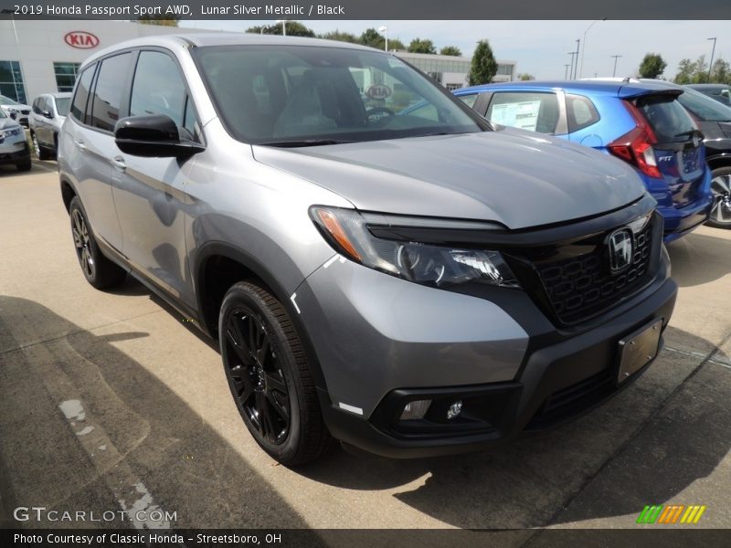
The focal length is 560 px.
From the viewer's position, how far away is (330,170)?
2.04 m

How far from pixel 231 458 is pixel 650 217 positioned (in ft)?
6.87

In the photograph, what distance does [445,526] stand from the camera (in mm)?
2076

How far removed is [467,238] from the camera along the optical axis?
1774mm

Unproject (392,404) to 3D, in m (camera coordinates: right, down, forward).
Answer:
(0.09, 0.41, 1.77)

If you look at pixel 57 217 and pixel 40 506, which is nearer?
pixel 40 506

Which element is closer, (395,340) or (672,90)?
(395,340)

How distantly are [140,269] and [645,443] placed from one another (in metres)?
2.87

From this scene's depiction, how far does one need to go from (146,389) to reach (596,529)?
2286mm

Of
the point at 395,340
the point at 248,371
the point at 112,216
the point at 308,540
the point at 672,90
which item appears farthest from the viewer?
the point at 672,90

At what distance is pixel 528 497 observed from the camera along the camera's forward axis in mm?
2205

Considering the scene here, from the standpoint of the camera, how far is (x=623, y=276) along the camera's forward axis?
7.09ft

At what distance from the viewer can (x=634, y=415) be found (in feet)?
8.93

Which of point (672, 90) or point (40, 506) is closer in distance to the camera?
point (40, 506)

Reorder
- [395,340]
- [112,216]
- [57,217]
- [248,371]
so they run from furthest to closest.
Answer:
[57,217], [112,216], [248,371], [395,340]

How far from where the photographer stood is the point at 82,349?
11.6 ft

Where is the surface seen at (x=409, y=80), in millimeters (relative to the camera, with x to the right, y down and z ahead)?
(266, -1159, 3359)

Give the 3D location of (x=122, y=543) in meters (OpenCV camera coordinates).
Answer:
(-0.88, 0.98, 2.04)

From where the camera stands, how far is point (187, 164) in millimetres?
2545

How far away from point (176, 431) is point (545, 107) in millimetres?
4197

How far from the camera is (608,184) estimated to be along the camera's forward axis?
221cm

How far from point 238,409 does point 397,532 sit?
40.0 inches

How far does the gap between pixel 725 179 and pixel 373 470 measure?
19.3 ft
